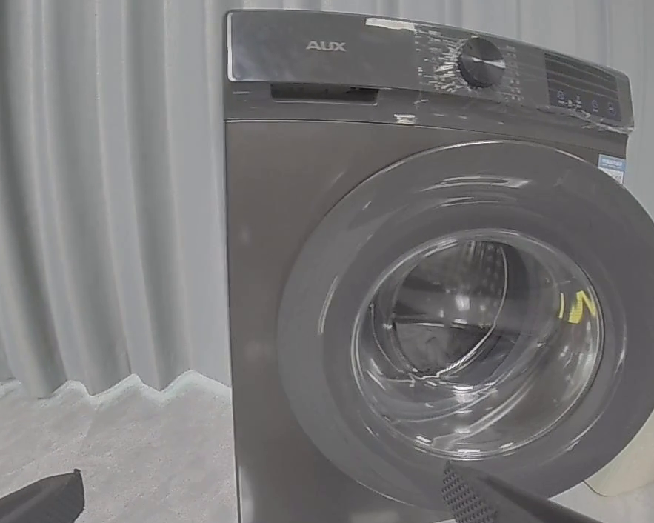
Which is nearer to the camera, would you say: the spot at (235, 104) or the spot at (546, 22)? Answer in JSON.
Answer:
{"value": "spot at (235, 104)"}
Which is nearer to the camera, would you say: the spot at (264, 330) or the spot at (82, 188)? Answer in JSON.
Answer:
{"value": "spot at (264, 330)"}
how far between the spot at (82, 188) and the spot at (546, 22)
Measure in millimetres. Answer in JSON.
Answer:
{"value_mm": 1398}
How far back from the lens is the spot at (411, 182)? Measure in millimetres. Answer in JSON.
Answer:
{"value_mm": 450}
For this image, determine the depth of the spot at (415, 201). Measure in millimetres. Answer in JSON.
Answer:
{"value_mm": 454}
